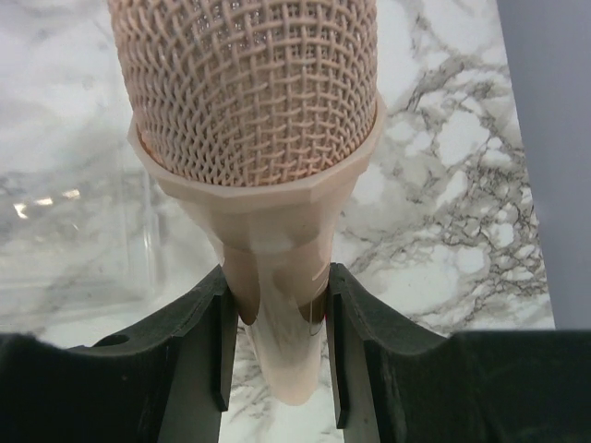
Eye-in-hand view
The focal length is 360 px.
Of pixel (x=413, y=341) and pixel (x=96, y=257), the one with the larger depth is pixel (x=96, y=257).
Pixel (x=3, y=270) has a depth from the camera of 186mm.
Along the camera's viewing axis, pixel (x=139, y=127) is 71mm out.
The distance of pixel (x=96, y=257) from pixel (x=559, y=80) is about 385mm.
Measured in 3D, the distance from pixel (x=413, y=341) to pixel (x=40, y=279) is 202mm.
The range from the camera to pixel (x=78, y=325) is 200mm.
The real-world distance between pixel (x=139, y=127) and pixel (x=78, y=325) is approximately 175mm.
